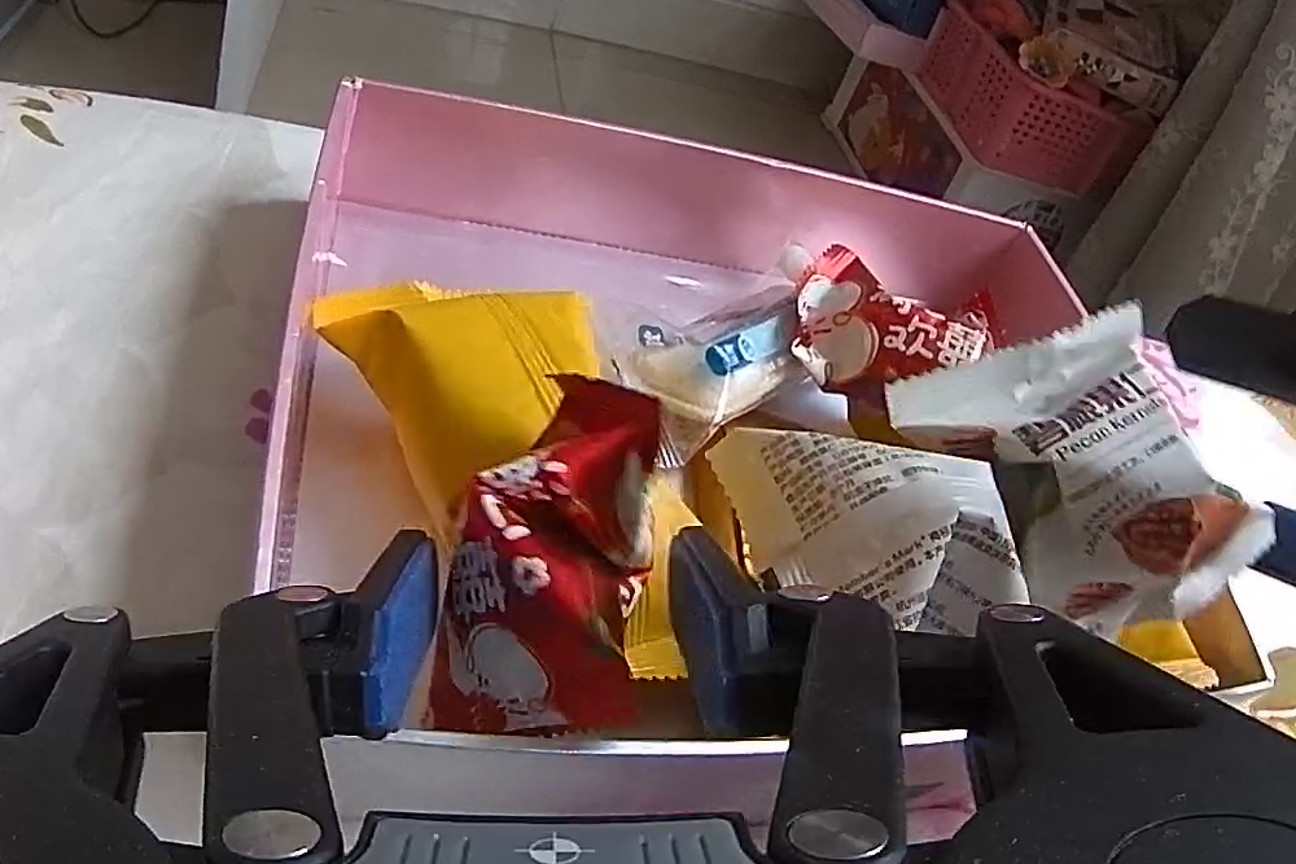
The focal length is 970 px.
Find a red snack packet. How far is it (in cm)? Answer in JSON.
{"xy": [555, 547], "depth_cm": 13.9}
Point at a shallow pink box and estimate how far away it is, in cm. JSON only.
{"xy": [446, 191], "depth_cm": 30.1}
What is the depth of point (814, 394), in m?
0.262
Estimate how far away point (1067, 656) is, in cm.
8.2
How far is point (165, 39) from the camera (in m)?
0.924
